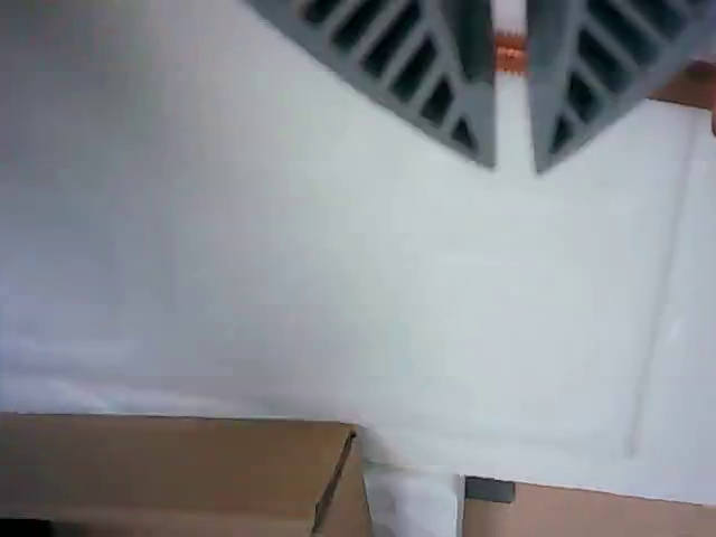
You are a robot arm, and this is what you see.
depth of the surface at (377, 430)
[mm] 201
What's the depth to the surface at (414, 307) in mm? 191
If I'm looking through this camera, how far away is the surface at (612, 217) in mm? 181
Work out how far the surface at (595, 189) is from the camera's viewpoint. [mm] 179
